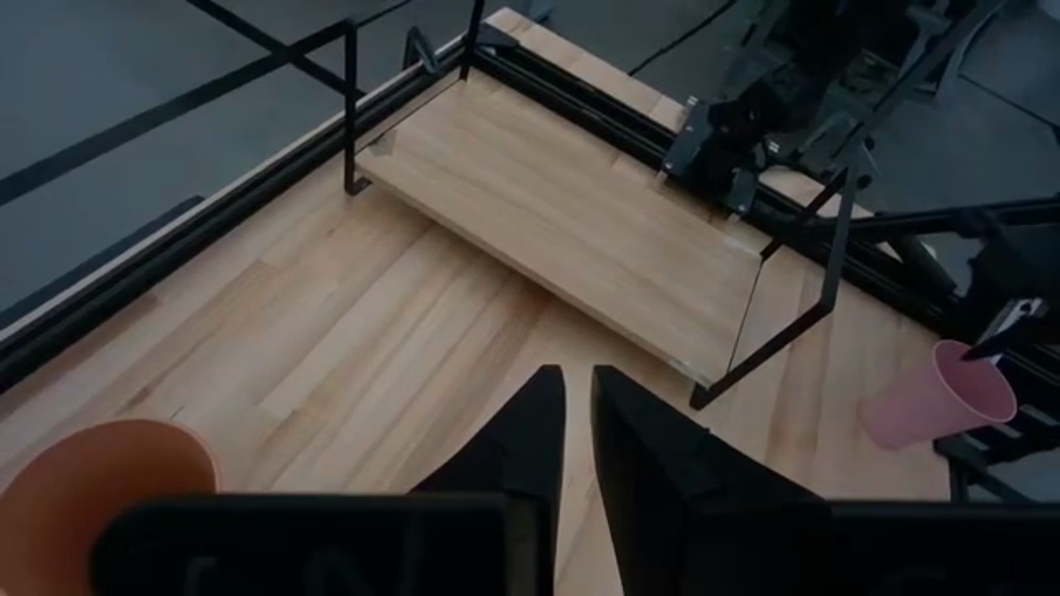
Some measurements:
1. Hey, how wide's the pink cup near column 951, row 396?
71 millimeters
2. Depth reading at the pink cup near column 951, row 396?
469 millimeters
